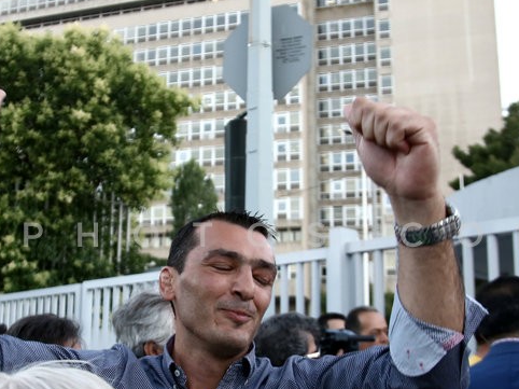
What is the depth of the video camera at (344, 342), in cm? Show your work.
Endpoints: (319, 343), (375, 339)
True size ≈ 27.8 cm
Size in the image = √((375 - 319)² + (343 - 339)²) = 56 px
Focal length ≈ 750 px
Distance = focal length × true size / size in the image = 750 × 27.8 / 56 = 372.3 cm
